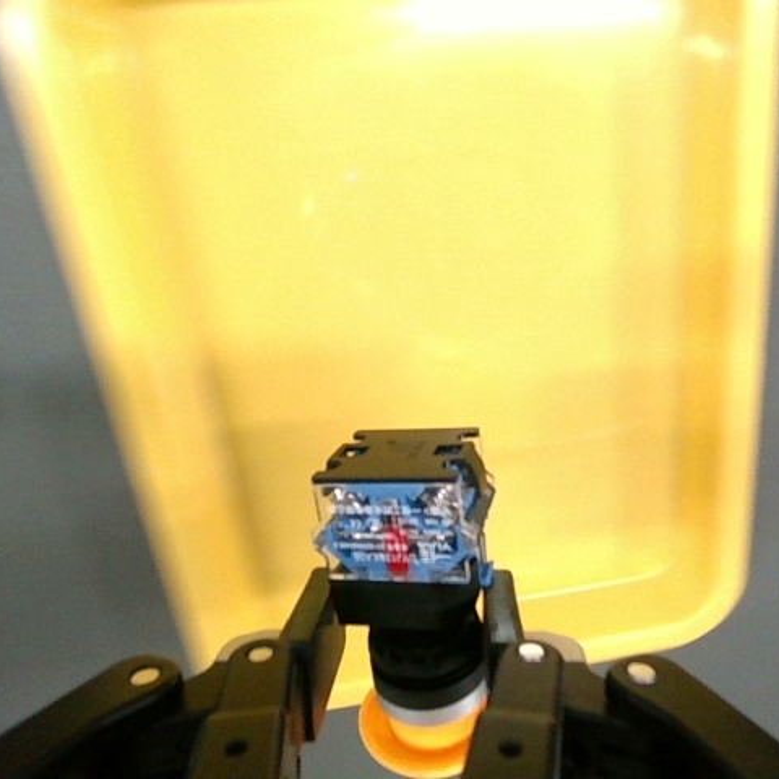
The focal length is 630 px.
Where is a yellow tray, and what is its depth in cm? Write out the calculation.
Location: (340, 218)
Endpoints: (85, 332), (763, 332)
Span in the image = 763 - 85 = 678 px
Physical span ≈ 29.3 cm
Depth = focal length * physical span / span in the image = 630 * 29.3 / 678 = 27.2 cm
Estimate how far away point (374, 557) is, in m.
0.14
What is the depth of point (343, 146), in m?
0.25
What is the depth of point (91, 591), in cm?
30.6
